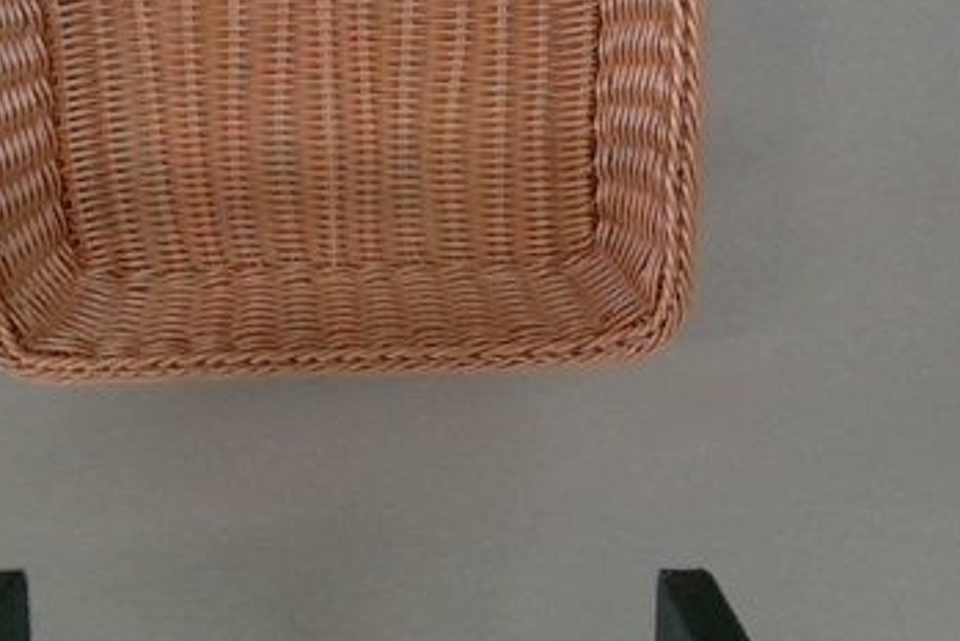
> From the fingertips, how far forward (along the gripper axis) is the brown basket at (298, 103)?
0.378 metres
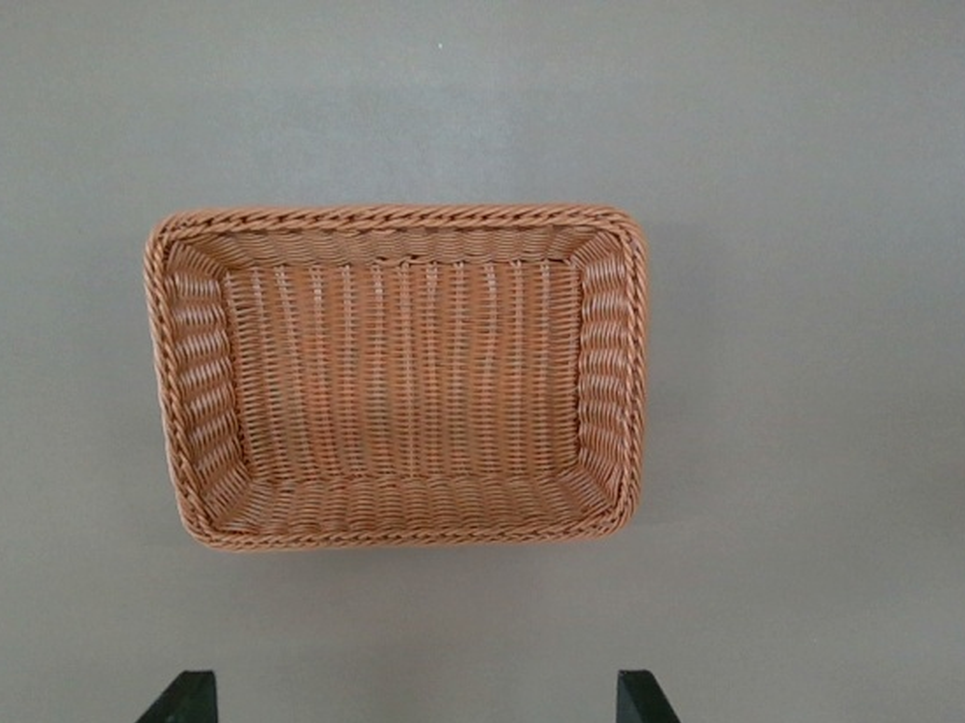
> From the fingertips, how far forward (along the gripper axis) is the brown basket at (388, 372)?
0.378 metres
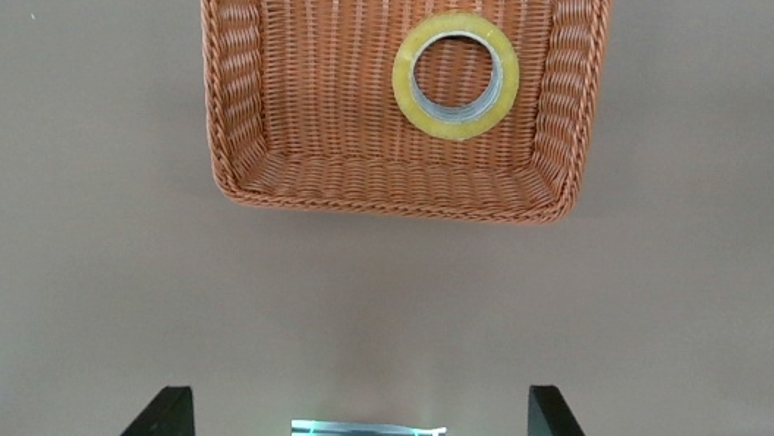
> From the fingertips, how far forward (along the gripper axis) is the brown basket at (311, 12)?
0.381 metres
